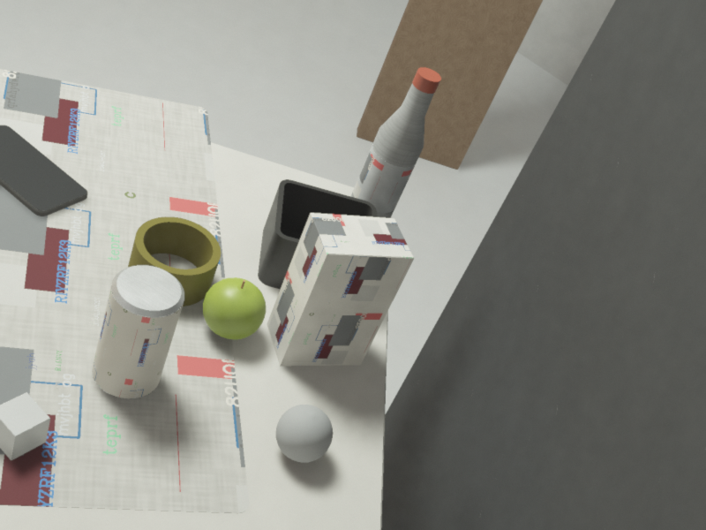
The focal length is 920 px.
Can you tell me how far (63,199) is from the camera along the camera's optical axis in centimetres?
105.0

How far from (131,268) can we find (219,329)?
5.82 inches

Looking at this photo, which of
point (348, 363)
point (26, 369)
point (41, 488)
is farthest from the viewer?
point (348, 363)

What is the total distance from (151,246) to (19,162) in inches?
7.67

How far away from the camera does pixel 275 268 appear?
105.1 centimetres

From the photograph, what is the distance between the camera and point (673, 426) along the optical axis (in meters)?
0.718

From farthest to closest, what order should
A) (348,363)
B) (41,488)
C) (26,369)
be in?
(348,363)
(26,369)
(41,488)

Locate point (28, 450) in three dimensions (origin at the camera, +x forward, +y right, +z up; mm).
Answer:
(803, -284, -162)

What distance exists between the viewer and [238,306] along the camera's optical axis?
0.946m

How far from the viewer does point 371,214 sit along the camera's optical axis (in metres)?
1.121

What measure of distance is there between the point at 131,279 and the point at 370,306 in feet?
0.832

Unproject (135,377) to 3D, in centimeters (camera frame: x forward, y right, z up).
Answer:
(85.8, -20.3, -10.5)

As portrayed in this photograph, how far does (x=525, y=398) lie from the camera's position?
101.7 cm

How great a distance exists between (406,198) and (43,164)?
181.2 centimetres

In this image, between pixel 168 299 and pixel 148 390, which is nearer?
pixel 168 299

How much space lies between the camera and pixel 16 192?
103.2 cm

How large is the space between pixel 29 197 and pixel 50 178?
44 millimetres

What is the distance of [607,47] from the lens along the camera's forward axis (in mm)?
1085

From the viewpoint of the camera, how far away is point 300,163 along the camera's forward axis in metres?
2.759

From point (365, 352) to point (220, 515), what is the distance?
263mm

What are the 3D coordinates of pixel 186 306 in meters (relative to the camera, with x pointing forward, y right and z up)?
(1.001, -0.181, -0.045)

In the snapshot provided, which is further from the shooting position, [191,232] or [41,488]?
[191,232]

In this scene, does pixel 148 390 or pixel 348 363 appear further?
pixel 348 363
